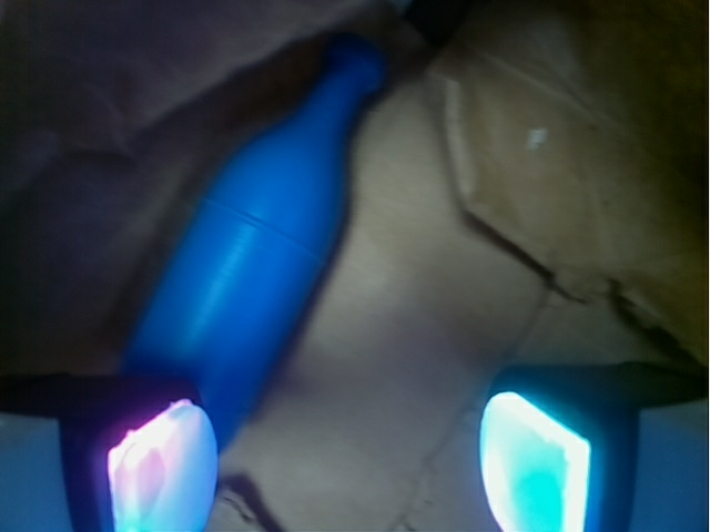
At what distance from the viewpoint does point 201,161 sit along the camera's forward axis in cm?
9.1

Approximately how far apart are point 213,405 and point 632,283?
0.369ft

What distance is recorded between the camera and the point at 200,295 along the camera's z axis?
0.268 feet

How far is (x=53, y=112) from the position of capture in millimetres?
62

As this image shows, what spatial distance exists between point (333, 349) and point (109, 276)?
6.1cm

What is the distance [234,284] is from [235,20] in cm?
5.1

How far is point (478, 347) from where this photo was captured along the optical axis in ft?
0.32

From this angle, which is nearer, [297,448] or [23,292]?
[23,292]

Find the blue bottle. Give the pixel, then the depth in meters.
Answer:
(251, 255), 0.082 meters

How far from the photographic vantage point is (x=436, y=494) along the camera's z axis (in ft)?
0.31

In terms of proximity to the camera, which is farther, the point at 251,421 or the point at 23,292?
the point at 251,421

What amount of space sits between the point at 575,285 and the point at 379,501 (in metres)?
0.08

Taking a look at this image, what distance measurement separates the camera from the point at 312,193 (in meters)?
0.09

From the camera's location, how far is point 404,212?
10.5 centimetres

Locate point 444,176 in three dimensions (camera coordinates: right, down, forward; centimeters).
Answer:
(3.1, -2.7, 10.5)

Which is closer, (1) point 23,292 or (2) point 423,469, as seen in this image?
(1) point 23,292

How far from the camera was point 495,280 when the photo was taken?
100 mm

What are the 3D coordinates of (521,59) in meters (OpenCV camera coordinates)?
(0.054, -0.062, 0.102)
